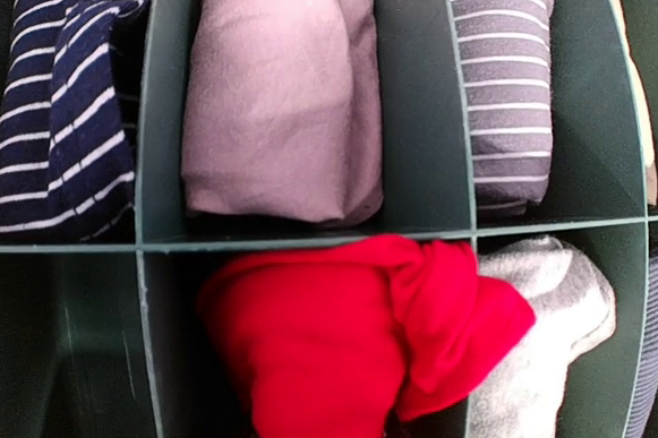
> How do I reposition the tool tip sideways and up or down so it's aimed at the pale pink roll near <281, 83> (cm)? A rough figure will do. Don't use digits.
Left by one centimetre, up by eight centimetres
> How much reach is still needed along the approach axis to get level with the dark green divided organiser tray near <411, 106> (cm)? A rough figure will do. Don't use digits.
Three centimetres
> Give the distance from the end effector fingertips to the bright red rolled underwear near <333, 344>. Report lengths in cm. A rough figure will do. Don't use digits.
Four centimetres
> How far ahead along the tool axis is the pale pink roll near <281, 83> from the TCP (cm)? A rough figure will do. Don't use digits.
Three centimetres
> Which direction, up or down in its own view, must the hand go to point right at the dark green divided organiser tray near <411, 106>?
Up
> what sideways move puts the gripper in line with the dark green divided organiser tray near <411, 106> (cm)? A rough figure will do. Don't use digits.
Right by two centimetres
> Starting from the current fingertip position, how should the arm move in the gripper frame to reach the light grey roll near <536, 357> (cm)? A rough figure will do. Don't use digits.
Right by five centimetres, up by two centimetres, back by zero centimetres
